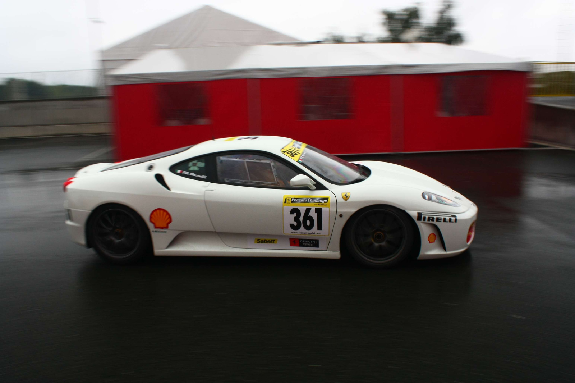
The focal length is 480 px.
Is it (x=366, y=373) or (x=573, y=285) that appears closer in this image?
(x=366, y=373)

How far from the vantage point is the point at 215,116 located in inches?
463

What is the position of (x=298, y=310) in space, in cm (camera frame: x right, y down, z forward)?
(8, 90, 362)

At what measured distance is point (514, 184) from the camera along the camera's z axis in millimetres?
8164

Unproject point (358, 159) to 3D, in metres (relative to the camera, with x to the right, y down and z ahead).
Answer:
(1.74, -0.80, 11.76)

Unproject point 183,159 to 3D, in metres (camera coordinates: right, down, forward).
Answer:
(-1.01, -0.31, 4.64)

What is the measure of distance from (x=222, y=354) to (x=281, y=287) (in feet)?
3.53

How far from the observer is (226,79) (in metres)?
11.5

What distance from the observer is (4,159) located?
13.4m

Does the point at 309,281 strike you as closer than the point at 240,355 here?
No

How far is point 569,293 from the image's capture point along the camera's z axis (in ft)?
12.6

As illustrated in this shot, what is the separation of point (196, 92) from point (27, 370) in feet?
30.8

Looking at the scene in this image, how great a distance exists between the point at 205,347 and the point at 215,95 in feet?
30.3

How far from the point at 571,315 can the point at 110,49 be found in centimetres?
2164

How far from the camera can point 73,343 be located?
10.6ft

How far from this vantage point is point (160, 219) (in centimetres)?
448

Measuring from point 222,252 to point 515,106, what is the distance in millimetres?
10169

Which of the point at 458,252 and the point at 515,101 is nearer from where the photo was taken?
the point at 458,252

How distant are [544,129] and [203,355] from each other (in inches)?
522

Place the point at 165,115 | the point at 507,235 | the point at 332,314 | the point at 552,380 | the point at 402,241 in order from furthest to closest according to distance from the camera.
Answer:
the point at 165,115, the point at 507,235, the point at 402,241, the point at 332,314, the point at 552,380

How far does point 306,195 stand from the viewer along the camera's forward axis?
4289 mm

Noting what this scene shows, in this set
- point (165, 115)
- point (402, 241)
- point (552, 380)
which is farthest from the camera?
point (165, 115)

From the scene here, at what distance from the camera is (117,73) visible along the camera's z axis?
37.6ft
